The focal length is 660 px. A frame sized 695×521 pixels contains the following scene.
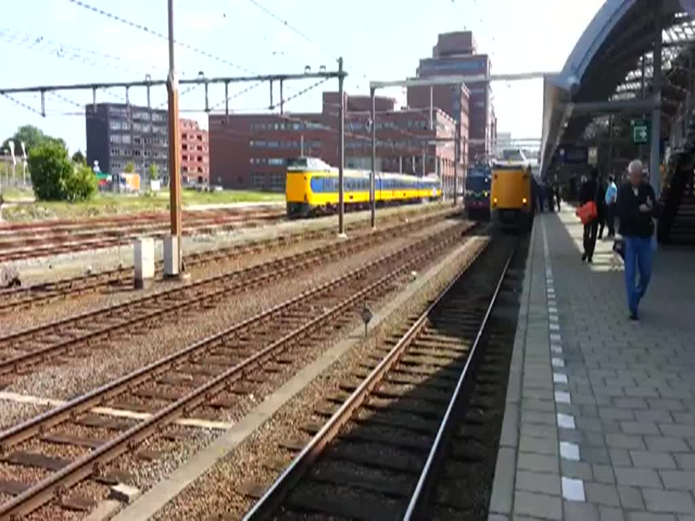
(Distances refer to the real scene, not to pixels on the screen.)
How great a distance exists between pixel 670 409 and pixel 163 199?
2135 inches

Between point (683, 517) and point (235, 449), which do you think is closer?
point (683, 517)

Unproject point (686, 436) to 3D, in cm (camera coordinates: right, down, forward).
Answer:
(258, 134, 500)

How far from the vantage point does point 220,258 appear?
58.5 feet

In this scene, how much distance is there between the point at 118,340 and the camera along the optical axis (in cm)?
881

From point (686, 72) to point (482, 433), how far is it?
20787 millimetres

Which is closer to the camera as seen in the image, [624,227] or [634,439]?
[634,439]

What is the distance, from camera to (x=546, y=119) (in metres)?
29.2

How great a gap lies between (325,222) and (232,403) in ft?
91.4

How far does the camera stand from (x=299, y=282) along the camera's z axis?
14320 mm

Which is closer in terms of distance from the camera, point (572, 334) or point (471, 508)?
point (471, 508)

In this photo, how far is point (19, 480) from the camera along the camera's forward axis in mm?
4703

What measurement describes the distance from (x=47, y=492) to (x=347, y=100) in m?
73.2

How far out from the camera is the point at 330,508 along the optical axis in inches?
168

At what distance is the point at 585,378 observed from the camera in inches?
258

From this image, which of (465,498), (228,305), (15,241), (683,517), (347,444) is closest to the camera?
(683,517)

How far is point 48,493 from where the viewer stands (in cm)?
440

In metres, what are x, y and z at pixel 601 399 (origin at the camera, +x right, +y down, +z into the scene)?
(2.27, 1.25, 5.88)

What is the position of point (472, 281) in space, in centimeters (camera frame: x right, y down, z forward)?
(275, 47, 1441)

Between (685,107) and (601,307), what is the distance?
14222 mm

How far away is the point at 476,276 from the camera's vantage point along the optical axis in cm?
1529

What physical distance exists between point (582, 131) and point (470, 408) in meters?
34.4

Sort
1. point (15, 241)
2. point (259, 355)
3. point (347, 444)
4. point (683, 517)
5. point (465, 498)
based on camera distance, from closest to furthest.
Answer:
point (683, 517), point (465, 498), point (347, 444), point (259, 355), point (15, 241)
